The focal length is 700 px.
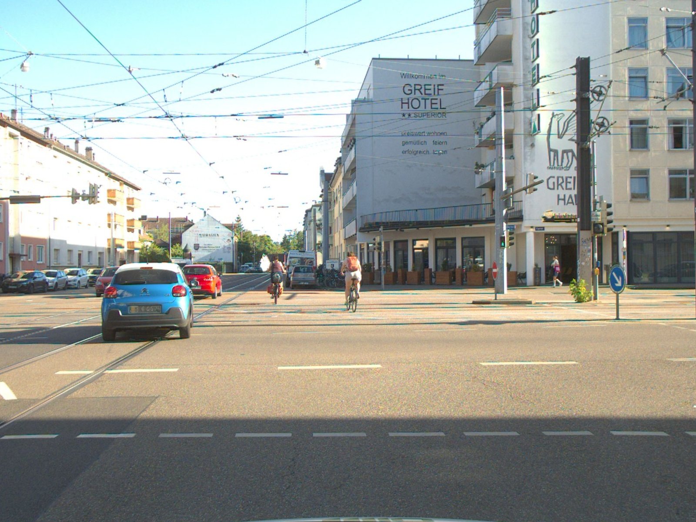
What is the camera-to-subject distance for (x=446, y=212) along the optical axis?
173 feet

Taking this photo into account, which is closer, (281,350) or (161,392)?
(161,392)

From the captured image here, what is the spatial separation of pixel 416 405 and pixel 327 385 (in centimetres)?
137

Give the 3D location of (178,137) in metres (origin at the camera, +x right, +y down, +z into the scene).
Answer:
(-5.33, -3.72, 22.05)

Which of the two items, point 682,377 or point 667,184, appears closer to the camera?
point 682,377

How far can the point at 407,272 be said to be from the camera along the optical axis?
153 feet

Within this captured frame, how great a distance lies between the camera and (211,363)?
34.8 ft

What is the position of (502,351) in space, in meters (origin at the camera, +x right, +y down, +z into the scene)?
(2.56, 1.43, 11.68)

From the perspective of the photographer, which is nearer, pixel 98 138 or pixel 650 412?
pixel 650 412

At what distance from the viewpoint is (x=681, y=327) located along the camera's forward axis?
14.9 meters

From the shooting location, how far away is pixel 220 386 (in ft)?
27.8

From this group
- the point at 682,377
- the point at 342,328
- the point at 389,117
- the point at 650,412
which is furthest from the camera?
the point at 389,117

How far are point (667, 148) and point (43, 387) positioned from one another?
40265 millimetres

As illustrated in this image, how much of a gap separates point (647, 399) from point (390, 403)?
2.86 m

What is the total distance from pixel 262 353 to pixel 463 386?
4194mm

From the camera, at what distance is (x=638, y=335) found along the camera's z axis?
13693 millimetres

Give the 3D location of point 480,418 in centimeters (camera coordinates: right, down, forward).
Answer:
(128, 146, 683)

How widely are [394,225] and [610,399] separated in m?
40.0

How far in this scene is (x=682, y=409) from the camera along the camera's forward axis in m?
7.25

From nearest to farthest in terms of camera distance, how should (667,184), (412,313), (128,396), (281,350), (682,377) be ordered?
(128,396) < (682,377) < (281,350) < (412,313) < (667,184)

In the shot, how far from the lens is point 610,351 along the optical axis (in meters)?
11.6

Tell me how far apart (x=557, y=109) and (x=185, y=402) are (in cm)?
3773

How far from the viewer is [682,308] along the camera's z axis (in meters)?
20.5
